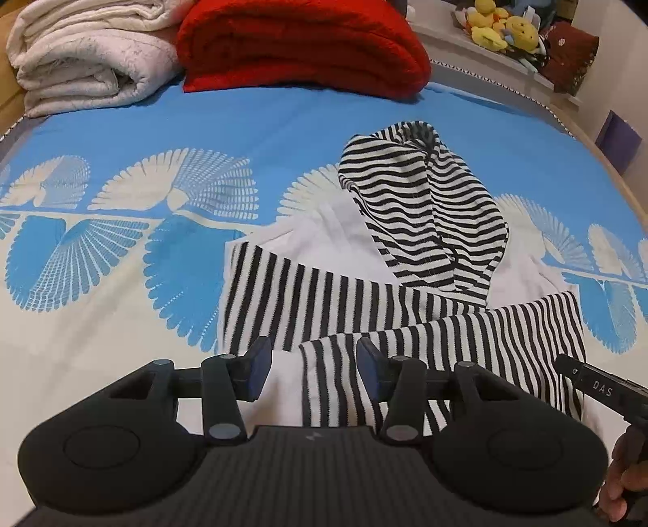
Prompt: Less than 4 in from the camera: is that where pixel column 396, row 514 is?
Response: Yes

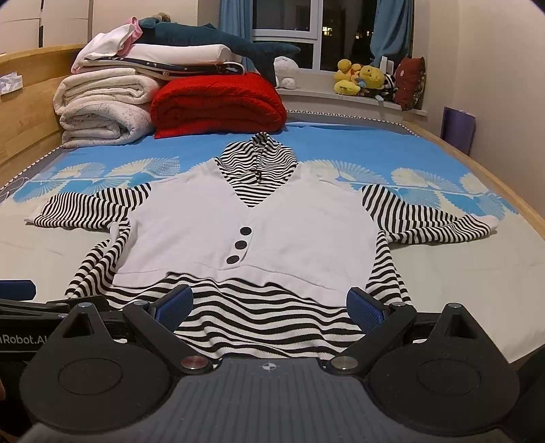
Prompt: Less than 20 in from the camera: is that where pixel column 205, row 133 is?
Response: No

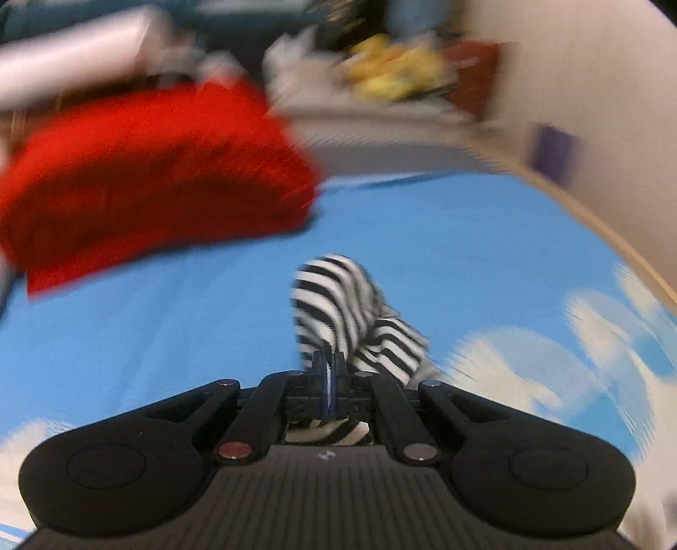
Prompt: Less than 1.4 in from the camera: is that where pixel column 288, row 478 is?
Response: No

